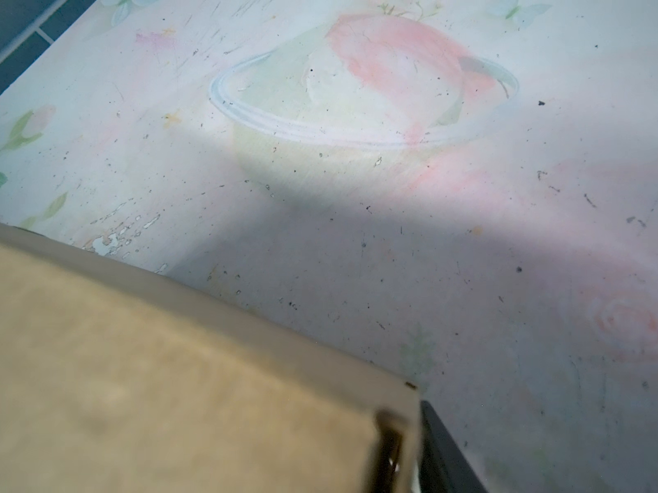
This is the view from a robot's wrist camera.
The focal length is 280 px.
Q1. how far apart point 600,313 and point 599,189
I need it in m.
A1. approx. 0.074 metres

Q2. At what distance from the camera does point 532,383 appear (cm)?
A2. approx. 13.3 centimetres

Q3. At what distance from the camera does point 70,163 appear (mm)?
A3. approx. 322 millimetres

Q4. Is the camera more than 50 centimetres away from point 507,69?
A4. no

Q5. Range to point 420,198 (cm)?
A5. approx. 18.9 centimetres

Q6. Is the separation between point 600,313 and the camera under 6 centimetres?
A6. no

